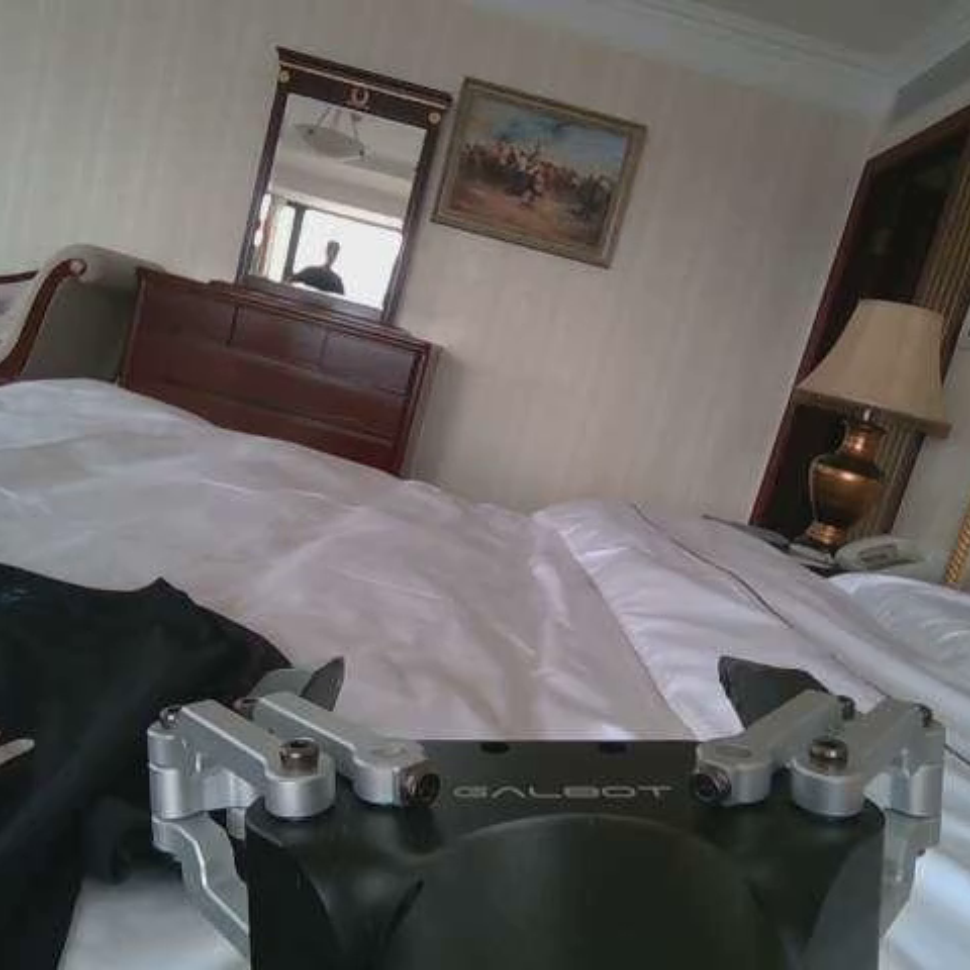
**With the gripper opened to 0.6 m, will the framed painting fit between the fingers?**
No

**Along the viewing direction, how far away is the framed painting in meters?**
3.38 m

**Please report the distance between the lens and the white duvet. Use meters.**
0.91 m

